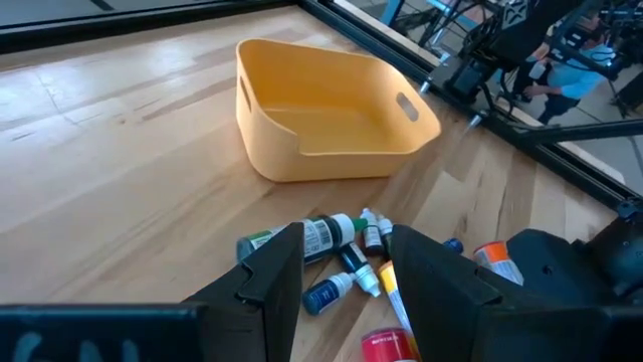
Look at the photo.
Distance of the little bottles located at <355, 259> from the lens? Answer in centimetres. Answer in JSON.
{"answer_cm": 28}
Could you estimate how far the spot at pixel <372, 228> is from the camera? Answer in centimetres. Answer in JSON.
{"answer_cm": 31}
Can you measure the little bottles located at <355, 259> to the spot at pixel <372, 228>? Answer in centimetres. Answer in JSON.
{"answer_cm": 4}
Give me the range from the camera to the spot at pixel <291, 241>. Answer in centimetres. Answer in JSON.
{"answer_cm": 9}
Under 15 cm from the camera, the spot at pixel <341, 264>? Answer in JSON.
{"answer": false}
